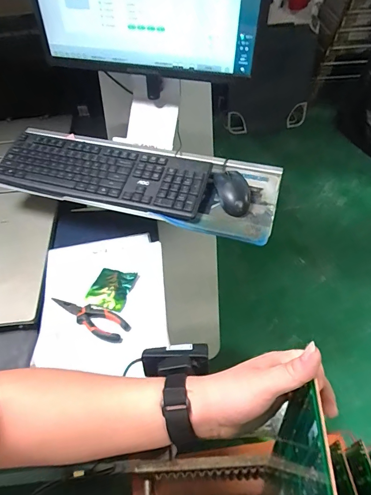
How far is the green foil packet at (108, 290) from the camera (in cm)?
66.5
